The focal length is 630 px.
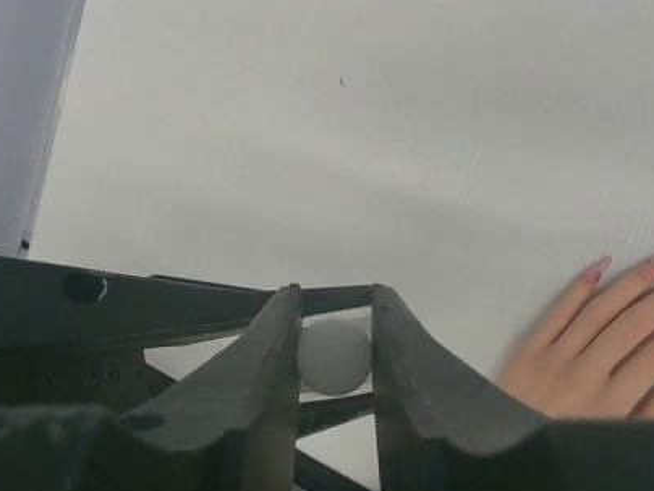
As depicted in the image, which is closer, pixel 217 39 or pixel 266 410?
pixel 266 410

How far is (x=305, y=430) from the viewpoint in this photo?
15.9 centimetres

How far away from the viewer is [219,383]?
8.9 centimetres

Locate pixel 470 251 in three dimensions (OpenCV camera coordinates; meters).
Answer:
(0.095, 0.004, 0.416)

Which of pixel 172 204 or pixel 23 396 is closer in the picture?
pixel 23 396

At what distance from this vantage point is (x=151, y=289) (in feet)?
0.49

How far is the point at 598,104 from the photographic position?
376 millimetres

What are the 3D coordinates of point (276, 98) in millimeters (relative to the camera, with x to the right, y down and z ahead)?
(-40, -115, 489)

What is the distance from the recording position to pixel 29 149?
2.224 ft

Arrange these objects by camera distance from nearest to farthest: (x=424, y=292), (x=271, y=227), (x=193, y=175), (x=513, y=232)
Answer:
(x=513, y=232) < (x=424, y=292) < (x=271, y=227) < (x=193, y=175)

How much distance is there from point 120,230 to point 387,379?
0.52 meters

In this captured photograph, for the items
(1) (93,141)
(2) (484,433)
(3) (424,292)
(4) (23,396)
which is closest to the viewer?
(2) (484,433)

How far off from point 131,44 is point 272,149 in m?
0.18

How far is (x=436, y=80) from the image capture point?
1.396 feet

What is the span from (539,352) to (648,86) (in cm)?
16.9

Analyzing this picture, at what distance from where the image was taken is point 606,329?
0.36 meters

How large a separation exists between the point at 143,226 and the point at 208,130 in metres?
0.11

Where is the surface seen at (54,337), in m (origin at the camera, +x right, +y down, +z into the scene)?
(-0.057, 0.019, 0.134)

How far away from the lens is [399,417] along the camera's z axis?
0.08 m

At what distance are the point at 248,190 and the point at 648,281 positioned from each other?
0.961 ft

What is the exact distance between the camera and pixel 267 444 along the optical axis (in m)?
0.06

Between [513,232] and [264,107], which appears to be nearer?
[513,232]

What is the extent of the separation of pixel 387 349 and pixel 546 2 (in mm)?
357
